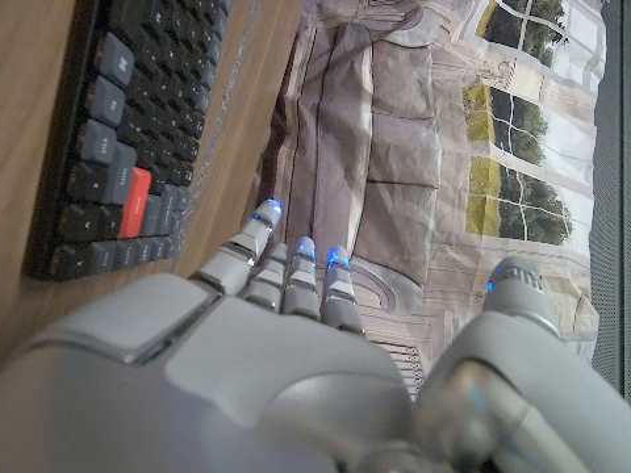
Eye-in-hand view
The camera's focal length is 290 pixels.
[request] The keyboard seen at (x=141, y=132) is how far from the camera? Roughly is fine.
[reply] 18 centimeters or so.
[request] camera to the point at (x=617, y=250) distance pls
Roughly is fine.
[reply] I'd estimate 118 centimeters.
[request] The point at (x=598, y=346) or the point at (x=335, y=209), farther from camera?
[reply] I think the point at (x=598, y=346).
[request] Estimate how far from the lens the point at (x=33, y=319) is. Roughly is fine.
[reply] Around 16 centimeters.
